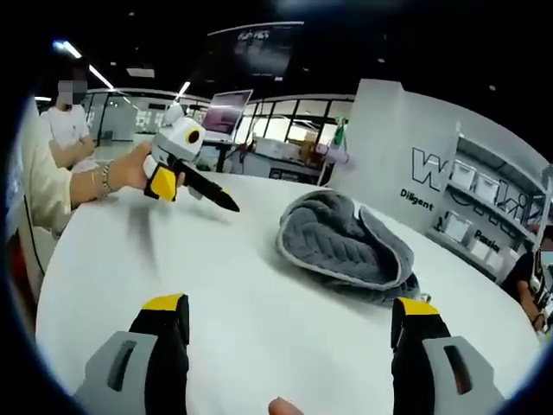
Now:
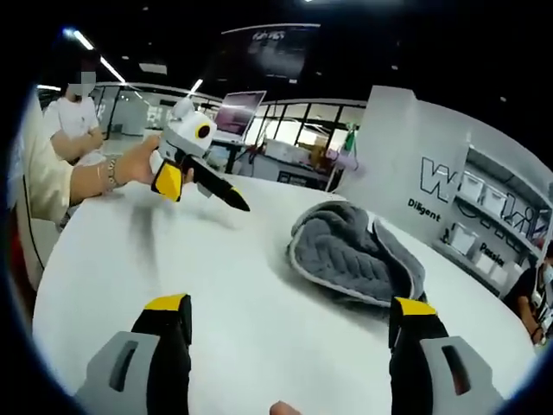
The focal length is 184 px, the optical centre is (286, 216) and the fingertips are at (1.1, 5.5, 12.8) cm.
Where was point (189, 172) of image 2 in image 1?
[181, 176]
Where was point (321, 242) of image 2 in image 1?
[308, 229]
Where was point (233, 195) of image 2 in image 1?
[224, 197]
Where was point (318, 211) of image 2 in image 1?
[305, 201]
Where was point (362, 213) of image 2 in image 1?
[348, 201]
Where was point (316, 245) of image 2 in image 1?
[303, 232]
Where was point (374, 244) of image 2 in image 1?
[360, 229]
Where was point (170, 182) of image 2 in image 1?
[165, 184]
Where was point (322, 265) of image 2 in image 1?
[310, 251]
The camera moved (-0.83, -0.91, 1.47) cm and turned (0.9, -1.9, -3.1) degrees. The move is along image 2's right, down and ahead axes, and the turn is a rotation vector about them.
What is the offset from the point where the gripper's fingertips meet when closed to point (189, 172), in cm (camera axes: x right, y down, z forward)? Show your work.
In image 1: (181, 176)
Lens distortion: too large to triangulate
Depth by eye ≈ 26.4 cm
Right of the camera ≈ -15.8 cm
Down from the camera ≈ -7.2 cm
From the fingertips = (right, down, depth) - fingertips = (-15.8, -7.2, 26.4) - (1.1, 5.5, 12.8) = (-16.9, -12.7, 13.6) cm
Between the fingers? no
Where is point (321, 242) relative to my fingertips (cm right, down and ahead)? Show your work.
In image 1: (308, 229)
Lens distortion: small
Corrected for the turn = (308, 229) rotated by (-0.9, 1.9, 3.1) degrees = (313, 233)
Disparity in y = 233 - 242 = -9 px, too small to triangulate
Depth by eye ≈ 23.9 cm
Right of the camera ≈ 4.7 cm
Down from the camera ≈ 3.4 cm
From the fingertips = (right, down, depth) - fingertips = (4.7, 3.4, 23.9) - (1.1, 5.5, 12.8) = (3.6, -2.1, 11.1) cm
Between the fingers? no
